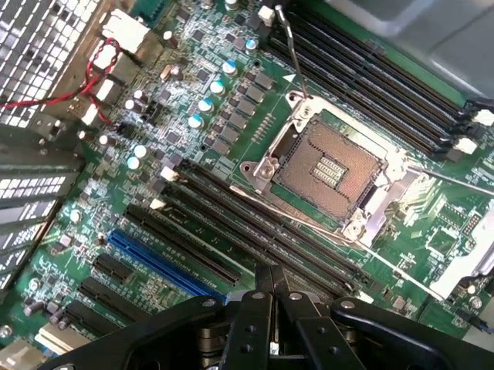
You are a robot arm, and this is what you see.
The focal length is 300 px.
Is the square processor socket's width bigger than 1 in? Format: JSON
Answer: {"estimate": true}
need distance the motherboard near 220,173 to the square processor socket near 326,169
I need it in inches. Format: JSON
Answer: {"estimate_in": 2.8}
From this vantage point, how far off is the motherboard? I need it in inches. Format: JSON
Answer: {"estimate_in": 8.2}
